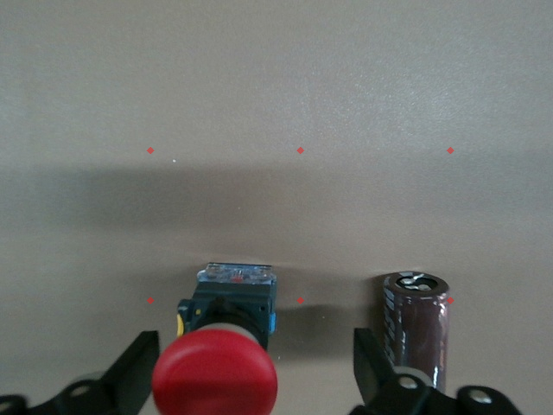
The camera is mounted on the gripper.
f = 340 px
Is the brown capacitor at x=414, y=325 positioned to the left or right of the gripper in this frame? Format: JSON {"estimate": "right"}
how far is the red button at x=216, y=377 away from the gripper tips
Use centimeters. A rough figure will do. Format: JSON {"estimate_cm": 6}
